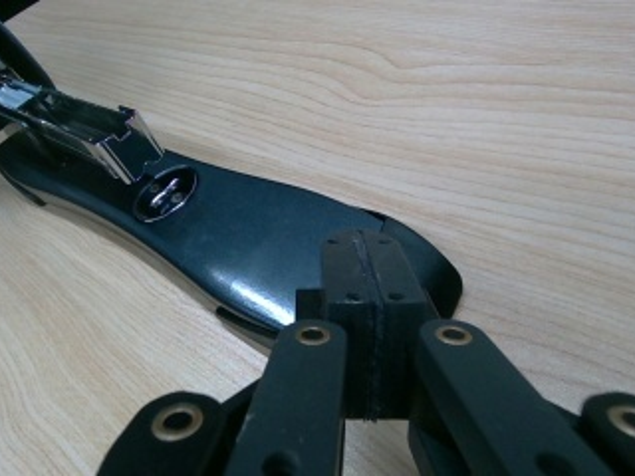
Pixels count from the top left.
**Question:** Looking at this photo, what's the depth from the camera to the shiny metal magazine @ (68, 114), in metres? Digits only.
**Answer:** 0.165

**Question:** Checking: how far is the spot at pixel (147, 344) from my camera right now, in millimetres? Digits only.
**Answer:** 142

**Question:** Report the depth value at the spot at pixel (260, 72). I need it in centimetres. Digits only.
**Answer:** 23.2

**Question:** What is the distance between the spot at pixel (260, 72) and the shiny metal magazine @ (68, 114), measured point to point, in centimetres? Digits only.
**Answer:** 10.3

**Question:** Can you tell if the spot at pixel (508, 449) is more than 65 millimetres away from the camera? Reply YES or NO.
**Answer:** NO

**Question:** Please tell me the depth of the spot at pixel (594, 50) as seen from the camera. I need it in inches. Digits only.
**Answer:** 6.7

